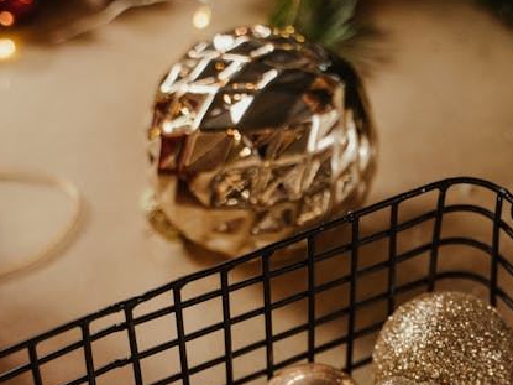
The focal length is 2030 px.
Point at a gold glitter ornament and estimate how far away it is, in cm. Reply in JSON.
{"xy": [257, 138], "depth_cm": 73.9}
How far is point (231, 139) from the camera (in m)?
0.737
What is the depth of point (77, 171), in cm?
82.4
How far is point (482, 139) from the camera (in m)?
0.864
